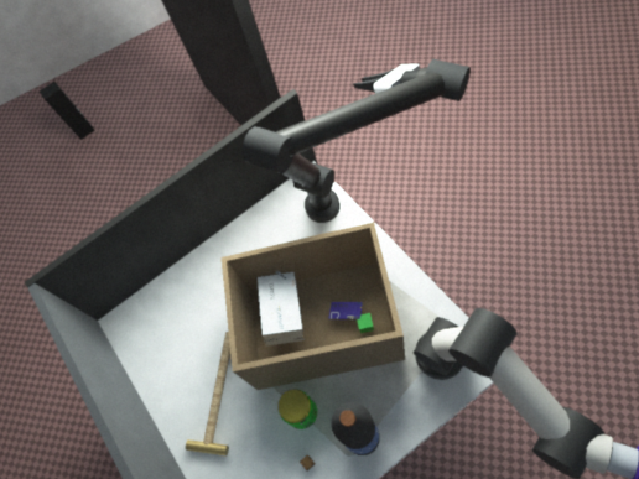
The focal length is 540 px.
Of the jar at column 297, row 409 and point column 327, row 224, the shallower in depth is the jar at column 297, row 409.
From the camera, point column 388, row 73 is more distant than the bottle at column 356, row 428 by 0.39 m.
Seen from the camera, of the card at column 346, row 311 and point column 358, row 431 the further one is the card at column 346, row 311.
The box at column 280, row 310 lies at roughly 1.37 m from the camera.
